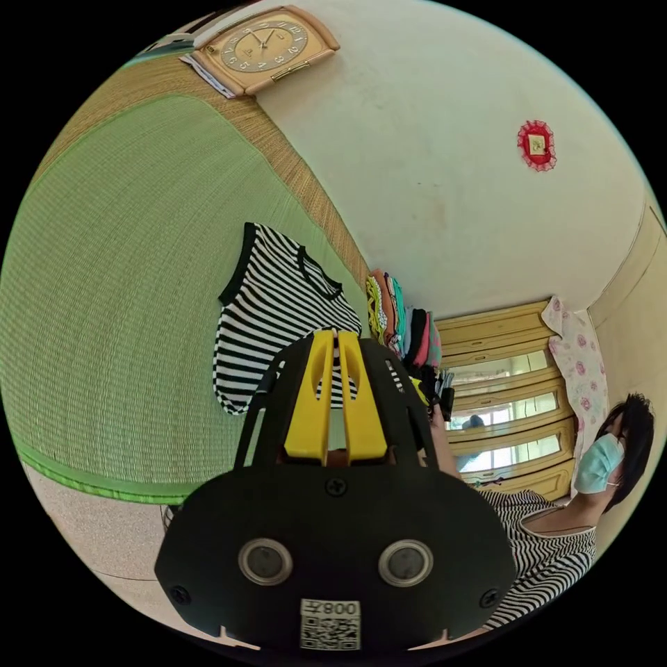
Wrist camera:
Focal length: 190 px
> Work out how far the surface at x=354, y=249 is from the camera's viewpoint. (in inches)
approx. 35.9 inches
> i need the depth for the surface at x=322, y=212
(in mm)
approx. 624 millimeters
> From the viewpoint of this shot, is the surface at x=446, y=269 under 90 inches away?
yes
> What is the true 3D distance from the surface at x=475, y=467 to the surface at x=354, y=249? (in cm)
approx. 178.0 centimeters
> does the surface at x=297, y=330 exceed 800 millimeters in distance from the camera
no
